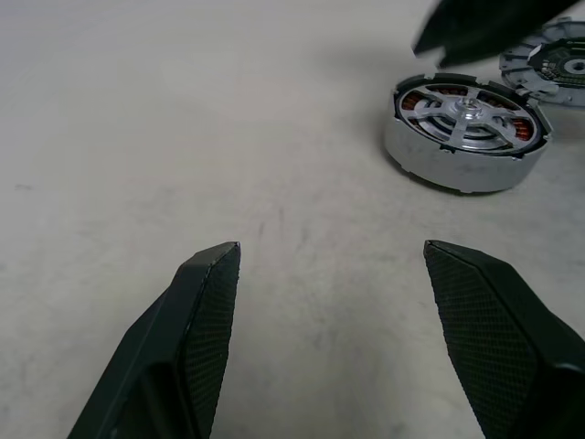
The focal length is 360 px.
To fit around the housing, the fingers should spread 89 millimetres.
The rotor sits 213 millimetres from the camera.
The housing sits 200 millimetres from the camera.
